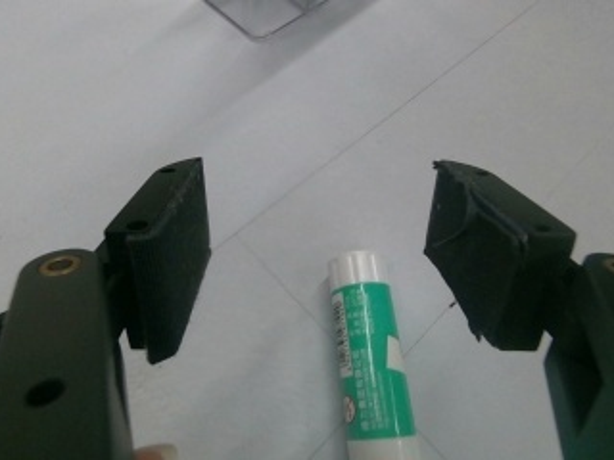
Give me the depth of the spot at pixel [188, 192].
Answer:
Its depth is about 96 mm.
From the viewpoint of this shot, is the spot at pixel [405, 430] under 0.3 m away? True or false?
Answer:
True.
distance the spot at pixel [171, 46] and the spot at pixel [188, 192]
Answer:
I'd say 186 mm.
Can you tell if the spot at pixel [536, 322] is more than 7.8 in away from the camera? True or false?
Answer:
False.
